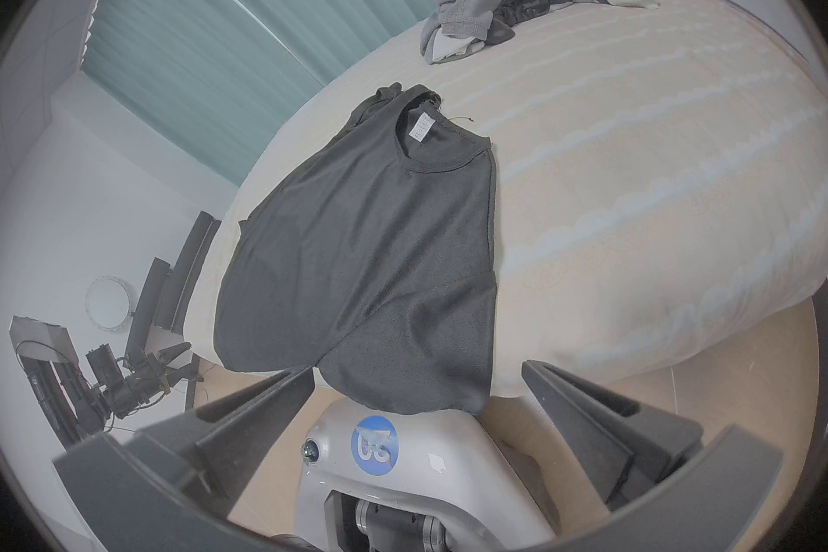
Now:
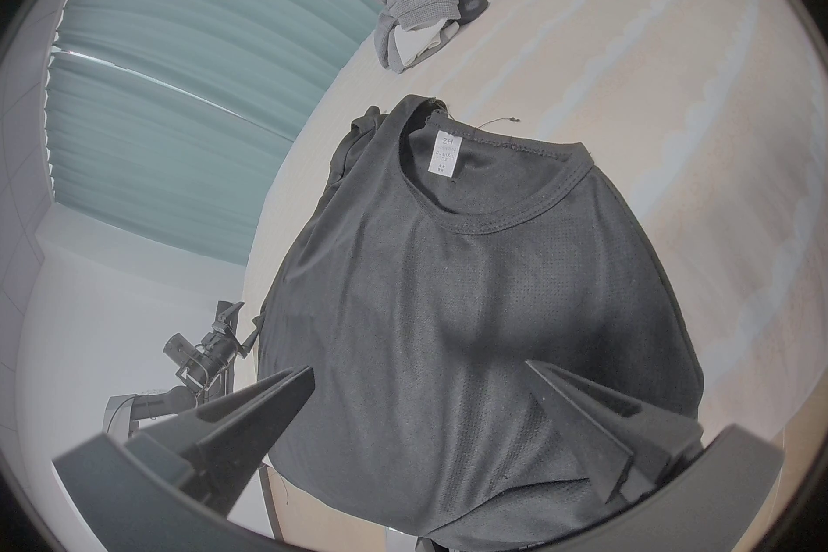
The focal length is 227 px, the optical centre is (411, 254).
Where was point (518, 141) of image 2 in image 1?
[464, 131]
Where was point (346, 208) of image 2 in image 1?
[350, 147]
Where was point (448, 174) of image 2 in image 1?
[419, 140]
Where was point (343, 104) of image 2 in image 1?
[380, 71]
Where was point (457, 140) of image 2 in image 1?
[431, 121]
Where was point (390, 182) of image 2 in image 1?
[386, 136]
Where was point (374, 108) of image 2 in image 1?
[398, 85]
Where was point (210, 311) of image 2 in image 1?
[190, 219]
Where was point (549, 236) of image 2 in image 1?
[452, 180]
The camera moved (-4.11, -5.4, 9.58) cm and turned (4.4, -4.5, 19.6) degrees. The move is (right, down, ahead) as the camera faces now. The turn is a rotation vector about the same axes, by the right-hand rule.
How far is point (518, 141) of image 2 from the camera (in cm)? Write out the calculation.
In image 1: (464, 131)
Lens distortion: too large to triangulate
Depth by eye ≈ 13.2 cm
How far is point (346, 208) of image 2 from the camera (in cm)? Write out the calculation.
In image 1: (350, 147)
Lens distortion: too large to triangulate
Depth by eye ≈ 27.0 cm
